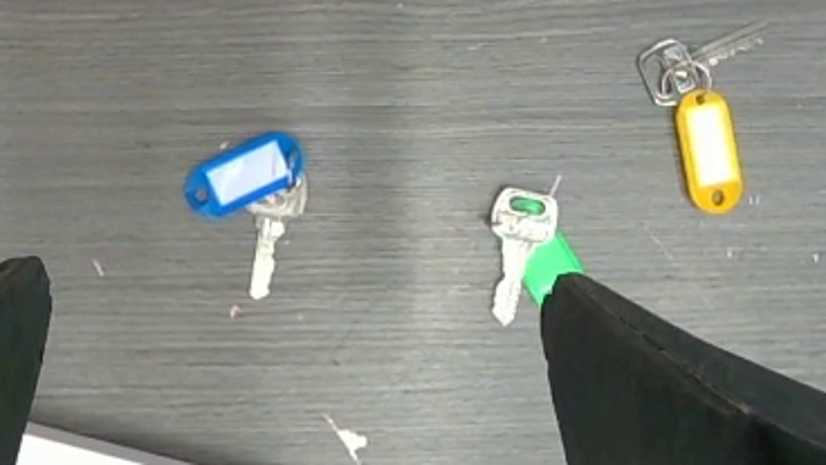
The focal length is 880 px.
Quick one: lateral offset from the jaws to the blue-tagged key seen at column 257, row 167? 1.7 cm left
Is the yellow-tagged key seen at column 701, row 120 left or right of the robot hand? right
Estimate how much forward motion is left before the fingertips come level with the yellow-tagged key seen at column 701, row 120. 15.2 cm
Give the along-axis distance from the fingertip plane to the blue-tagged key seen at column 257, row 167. 13.9 cm
